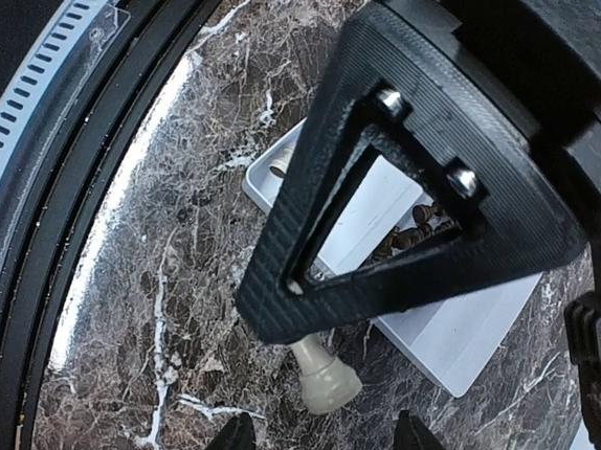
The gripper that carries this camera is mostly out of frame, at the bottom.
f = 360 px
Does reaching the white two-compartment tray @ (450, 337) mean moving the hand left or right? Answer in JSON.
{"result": "right"}
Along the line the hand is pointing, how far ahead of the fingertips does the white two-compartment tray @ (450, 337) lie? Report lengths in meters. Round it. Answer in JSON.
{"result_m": 0.20}
